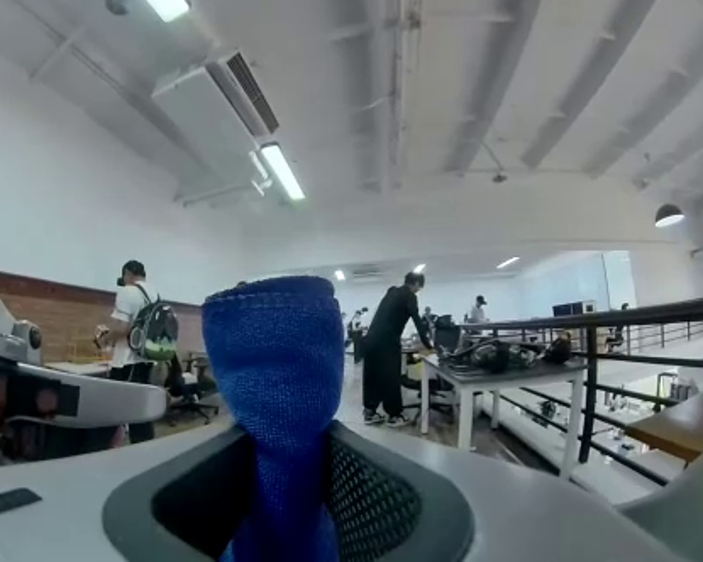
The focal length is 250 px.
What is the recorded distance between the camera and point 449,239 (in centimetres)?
448.8

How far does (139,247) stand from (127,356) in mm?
1521

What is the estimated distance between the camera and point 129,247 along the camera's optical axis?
2083 millimetres

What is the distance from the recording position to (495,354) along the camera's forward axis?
1.399 meters

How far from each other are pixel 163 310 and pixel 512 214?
5.359 metres

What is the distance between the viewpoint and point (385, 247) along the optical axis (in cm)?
450.4

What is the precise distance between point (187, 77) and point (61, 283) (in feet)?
6.533

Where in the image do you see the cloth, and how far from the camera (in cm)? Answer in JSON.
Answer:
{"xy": [278, 440], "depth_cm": 7.9}

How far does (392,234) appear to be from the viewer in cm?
451.6

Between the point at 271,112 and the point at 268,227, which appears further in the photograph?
the point at 268,227

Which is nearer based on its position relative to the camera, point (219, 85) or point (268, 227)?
point (219, 85)

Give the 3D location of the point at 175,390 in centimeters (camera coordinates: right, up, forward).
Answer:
(-190.2, -122.2, 225.3)

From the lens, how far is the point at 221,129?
188.1 centimetres

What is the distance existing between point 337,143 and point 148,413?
367.4cm

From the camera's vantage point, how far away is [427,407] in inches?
88.59

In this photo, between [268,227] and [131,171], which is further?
[268,227]

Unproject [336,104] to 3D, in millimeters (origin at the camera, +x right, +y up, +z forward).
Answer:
(-89, 1993, 2636)

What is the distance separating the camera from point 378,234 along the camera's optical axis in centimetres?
452.5
